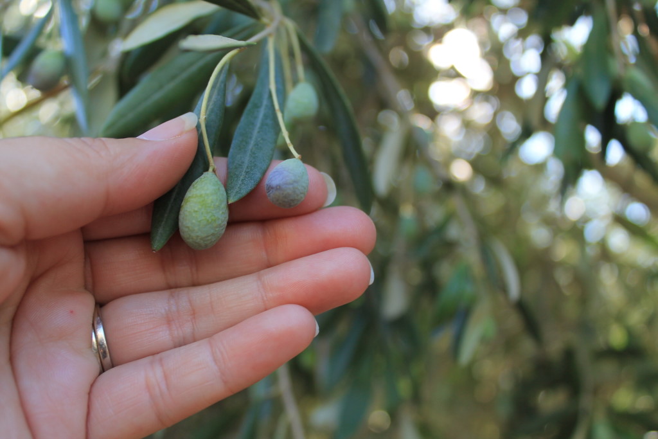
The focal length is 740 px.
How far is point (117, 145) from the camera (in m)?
0.205
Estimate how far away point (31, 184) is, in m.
0.200
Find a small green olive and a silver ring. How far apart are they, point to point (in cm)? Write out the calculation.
Small green olive: at (203, 213), depth ≈ 18.9 cm
Silver ring: at (100, 340), depth ≈ 22.7 cm
Offset in the image plane ≈ 5.4 cm
Depth offset = 22.7 - 18.9 = 3.8 cm
Straight-line distance = √(offset in the image plane² + depth offset²) = √(5.4² + 3.8²) = 6.6 cm
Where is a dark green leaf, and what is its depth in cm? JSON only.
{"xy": [195, 169], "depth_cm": 20.4}
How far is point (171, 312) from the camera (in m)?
0.231
